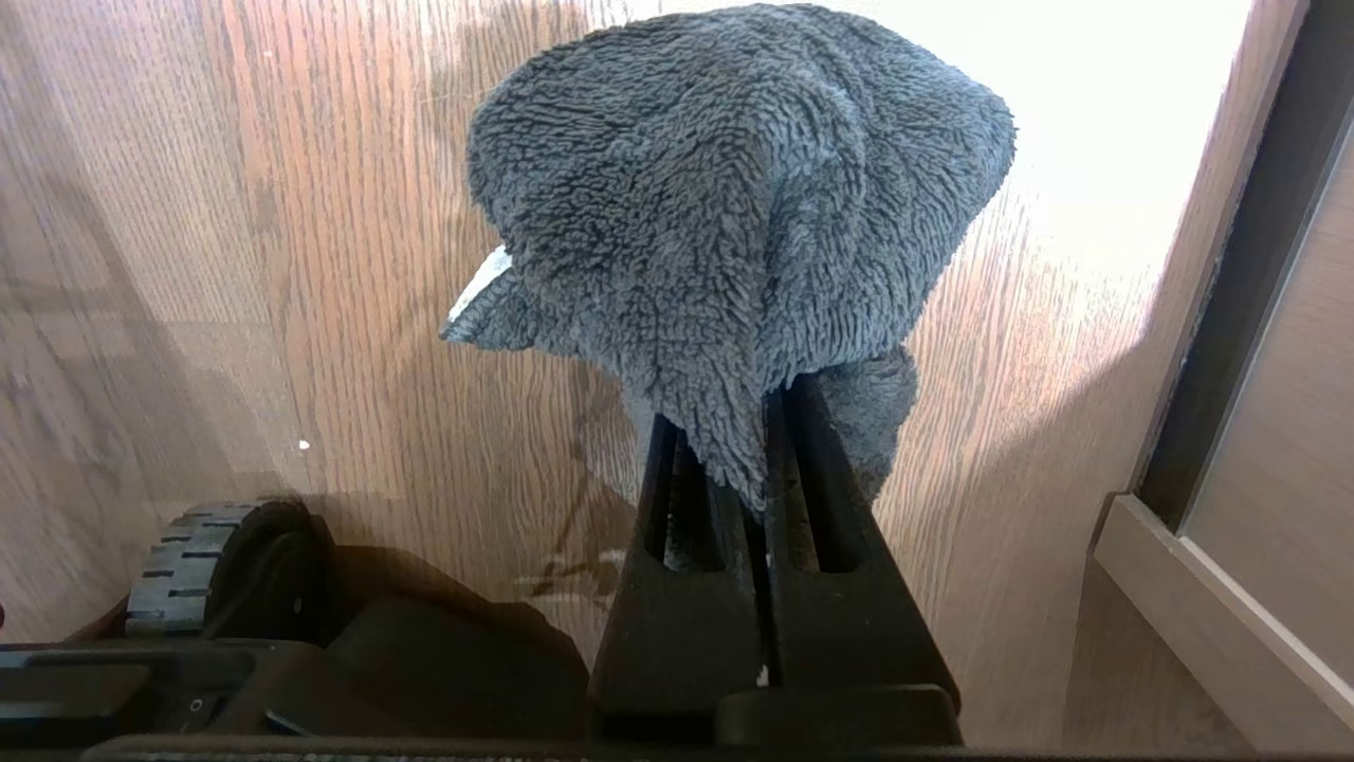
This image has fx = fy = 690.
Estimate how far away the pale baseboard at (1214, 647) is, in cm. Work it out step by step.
True size ≈ 7.6 cm
Opposite edges: (1191, 673), (1256, 602)
Size in the image = √((1256 − 1191)² + (673 − 602)²) = 96 px
Distance from the camera = focal length × true size / size in the image = 690 × 7.6 / 96 = 54.6 cm
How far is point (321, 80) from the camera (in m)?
0.42
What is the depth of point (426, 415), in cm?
51.7
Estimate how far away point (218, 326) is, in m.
0.49
